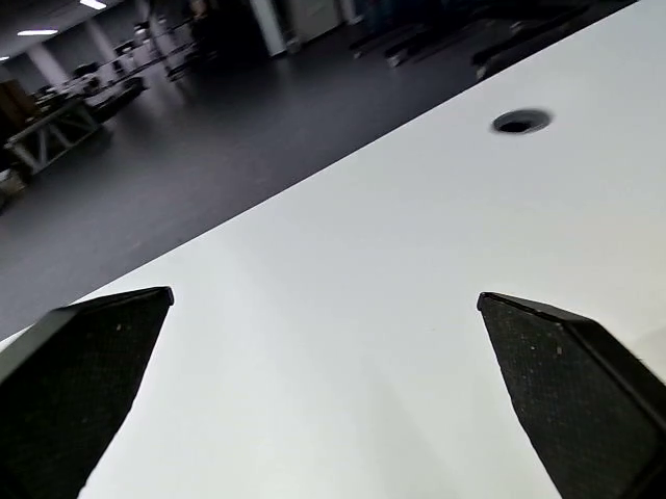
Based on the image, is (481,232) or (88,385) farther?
(481,232)

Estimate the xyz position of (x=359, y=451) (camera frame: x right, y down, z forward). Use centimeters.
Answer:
(1.6, 10.7, 18.8)

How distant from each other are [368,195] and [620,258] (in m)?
0.23

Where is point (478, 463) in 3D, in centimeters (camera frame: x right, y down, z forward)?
(7.6, 10.0, 16.6)

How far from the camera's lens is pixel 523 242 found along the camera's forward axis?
9.82 inches

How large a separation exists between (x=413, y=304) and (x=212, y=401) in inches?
6.81

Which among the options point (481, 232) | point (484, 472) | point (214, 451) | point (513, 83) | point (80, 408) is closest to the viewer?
point (80, 408)

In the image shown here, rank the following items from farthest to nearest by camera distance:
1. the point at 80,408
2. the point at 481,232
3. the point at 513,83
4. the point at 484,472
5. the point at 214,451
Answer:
the point at 513,83 > the point at 481,232 > the point at 214,451 > the point at 484,472 > the point at 80,408

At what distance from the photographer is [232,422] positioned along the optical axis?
0.23 m

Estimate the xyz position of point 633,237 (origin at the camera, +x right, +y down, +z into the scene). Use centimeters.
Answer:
(20.9, -2.4, 21.9)

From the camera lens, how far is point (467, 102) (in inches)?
17.17

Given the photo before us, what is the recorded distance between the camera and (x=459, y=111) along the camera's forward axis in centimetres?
42.5

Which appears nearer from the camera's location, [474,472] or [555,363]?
[555,363]

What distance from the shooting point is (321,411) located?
21.2 centimetres

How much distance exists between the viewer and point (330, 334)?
253 mm

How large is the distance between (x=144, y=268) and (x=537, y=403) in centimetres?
46.1

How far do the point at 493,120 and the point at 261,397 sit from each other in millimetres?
403

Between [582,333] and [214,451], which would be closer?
[582,333]

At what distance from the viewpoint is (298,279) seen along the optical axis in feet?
1.02

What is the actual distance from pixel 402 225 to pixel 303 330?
5.59 inches

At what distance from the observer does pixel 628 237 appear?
0.22 metres

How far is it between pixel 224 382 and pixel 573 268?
273mm

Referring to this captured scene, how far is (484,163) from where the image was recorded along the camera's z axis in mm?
334
